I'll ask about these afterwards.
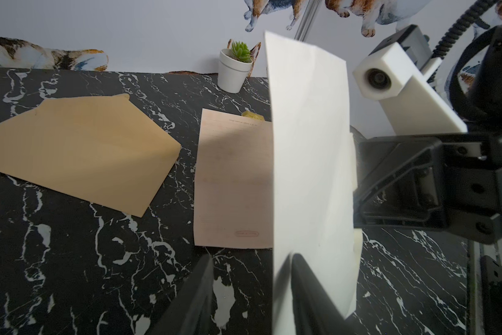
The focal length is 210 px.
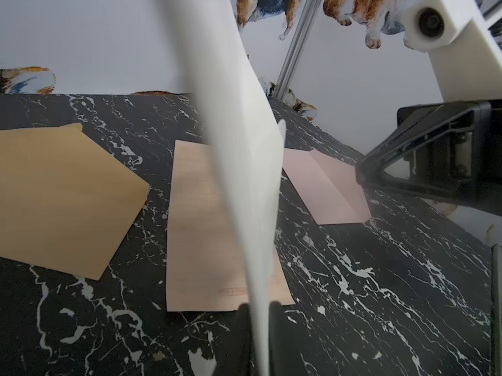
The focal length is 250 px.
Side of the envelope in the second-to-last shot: left.
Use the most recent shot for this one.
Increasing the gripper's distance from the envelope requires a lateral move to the right.
